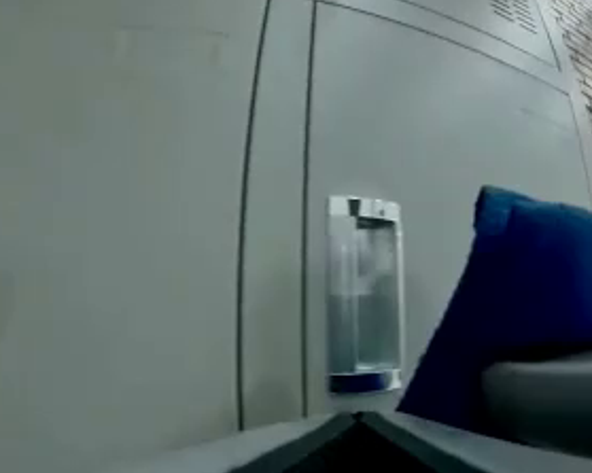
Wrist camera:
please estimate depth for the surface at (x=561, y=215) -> It's about 7.1 cm away.
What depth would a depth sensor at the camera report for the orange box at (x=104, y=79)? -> I can't see the orange box here.
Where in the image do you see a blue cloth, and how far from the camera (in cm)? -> (x=550, y=302), 7.0 cm
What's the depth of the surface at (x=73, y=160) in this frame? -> 15.9 cm, roughly.
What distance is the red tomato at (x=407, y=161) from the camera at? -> I don't see a red tomato.
